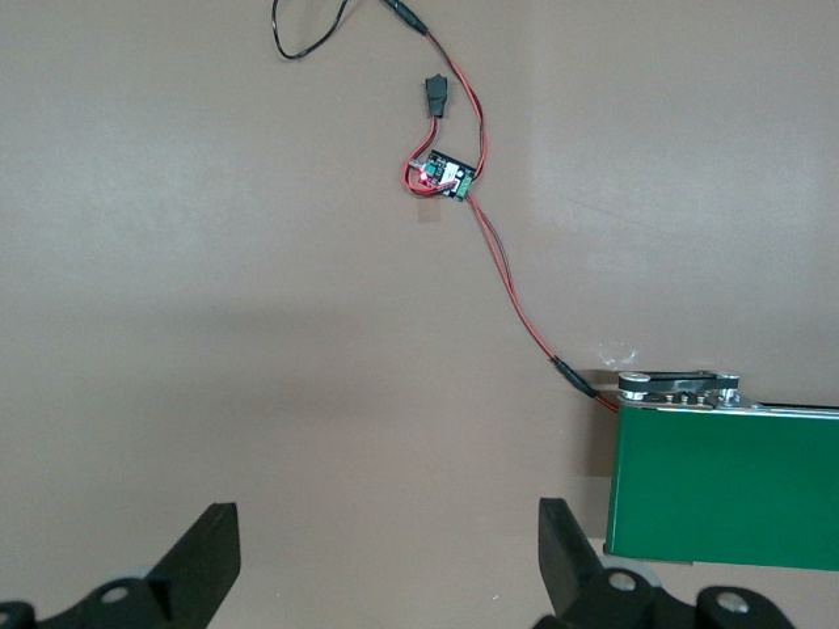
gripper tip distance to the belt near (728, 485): 433 mm
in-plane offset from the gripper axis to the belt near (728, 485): right: 293 mm, down: 118 mm
